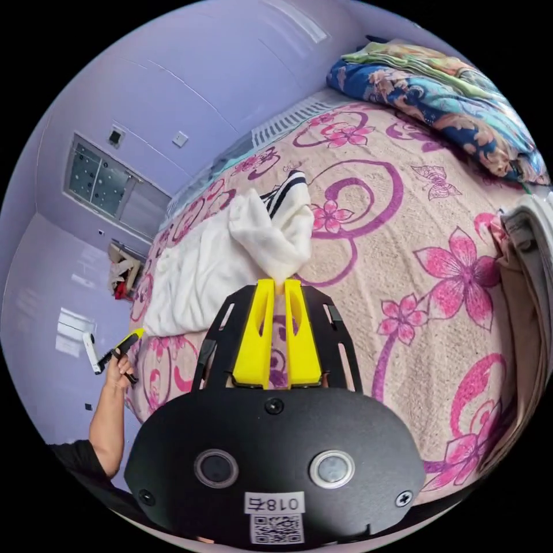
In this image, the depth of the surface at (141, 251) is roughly 71.2 in.
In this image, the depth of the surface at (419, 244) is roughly 6.4 in.
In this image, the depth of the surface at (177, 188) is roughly 48.3 in.
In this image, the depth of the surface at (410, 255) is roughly 6.5 in.
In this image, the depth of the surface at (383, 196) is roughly 8.3 in.
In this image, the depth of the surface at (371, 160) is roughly 9.6 in.
